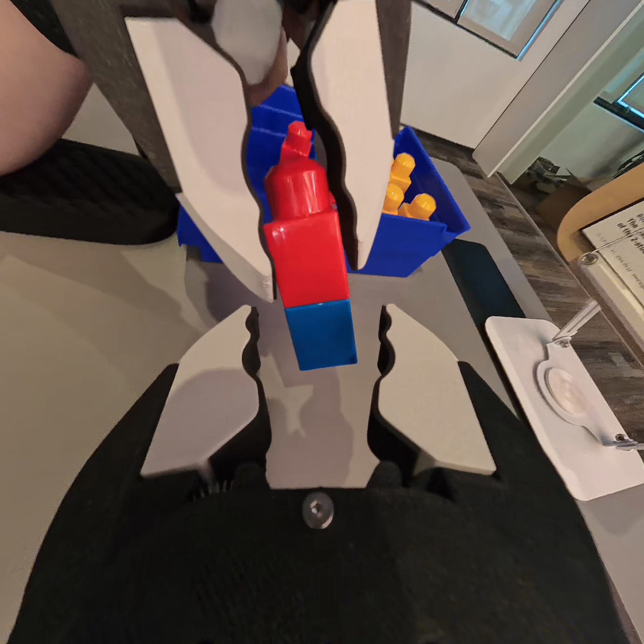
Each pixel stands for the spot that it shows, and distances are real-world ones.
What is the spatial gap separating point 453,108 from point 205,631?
352.6 cm

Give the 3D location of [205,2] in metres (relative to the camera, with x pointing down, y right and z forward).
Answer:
(-0.084, -0.030, 0.071)

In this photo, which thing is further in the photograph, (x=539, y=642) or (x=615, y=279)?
(x=615, y=279)

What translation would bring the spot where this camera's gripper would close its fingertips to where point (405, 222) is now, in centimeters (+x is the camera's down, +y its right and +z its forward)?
(-9.2, 8.4, 12.4)

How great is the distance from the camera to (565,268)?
7.630 ft

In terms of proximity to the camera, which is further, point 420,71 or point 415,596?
point 420,71

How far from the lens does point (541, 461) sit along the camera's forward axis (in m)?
0.06

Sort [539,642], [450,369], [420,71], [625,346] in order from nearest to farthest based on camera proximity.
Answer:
[539,642] < [450,369] < [625,346] < [420,71]

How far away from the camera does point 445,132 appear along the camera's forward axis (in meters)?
2.76

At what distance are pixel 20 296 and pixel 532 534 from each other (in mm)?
330

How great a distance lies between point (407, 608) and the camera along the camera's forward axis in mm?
39

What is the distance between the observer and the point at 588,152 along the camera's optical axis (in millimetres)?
3159

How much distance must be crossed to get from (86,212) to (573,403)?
1.918 ft

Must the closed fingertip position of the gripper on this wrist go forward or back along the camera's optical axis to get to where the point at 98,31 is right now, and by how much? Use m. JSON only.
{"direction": "back", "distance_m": 0.078}

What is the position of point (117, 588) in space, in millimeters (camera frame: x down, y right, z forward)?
(41, -31, 41)

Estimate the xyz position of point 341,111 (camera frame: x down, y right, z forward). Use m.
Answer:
(-0.074, 0.007, 0.094)

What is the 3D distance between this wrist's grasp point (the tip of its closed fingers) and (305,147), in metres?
0.26

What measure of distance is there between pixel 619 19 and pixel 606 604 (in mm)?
3536

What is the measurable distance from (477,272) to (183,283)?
0.44 m

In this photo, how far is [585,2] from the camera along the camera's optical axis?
2076 mm

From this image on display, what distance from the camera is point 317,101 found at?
0.09 meters

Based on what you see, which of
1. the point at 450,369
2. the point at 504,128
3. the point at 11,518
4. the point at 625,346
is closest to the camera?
the point at 450,369

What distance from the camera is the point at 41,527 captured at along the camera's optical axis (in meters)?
0.16

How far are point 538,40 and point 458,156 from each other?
36.33 inches

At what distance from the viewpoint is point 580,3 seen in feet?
6.81

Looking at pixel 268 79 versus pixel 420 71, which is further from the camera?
pixel 420 71

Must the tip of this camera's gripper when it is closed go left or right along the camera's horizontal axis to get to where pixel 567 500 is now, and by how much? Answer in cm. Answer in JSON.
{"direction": "right", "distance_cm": 5.2}
